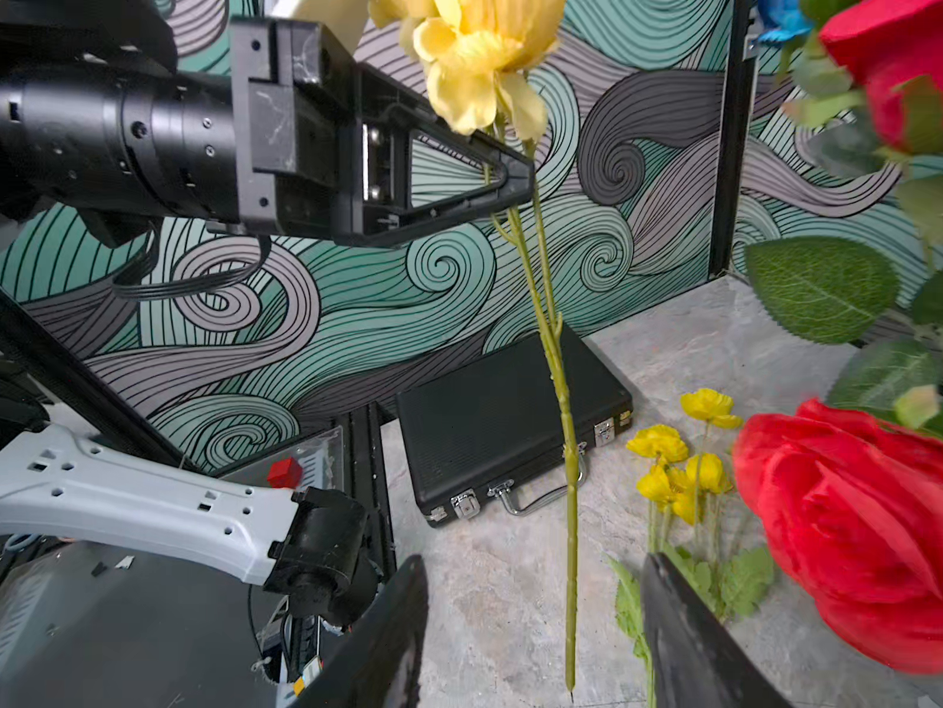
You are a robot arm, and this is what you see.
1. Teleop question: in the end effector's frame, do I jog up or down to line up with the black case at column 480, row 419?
down
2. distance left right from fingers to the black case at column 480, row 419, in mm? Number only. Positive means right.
-68
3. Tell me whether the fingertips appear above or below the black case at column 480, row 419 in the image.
below
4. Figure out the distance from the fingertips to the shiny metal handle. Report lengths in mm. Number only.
412
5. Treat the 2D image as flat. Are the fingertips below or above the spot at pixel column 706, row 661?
above
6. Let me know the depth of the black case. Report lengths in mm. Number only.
537
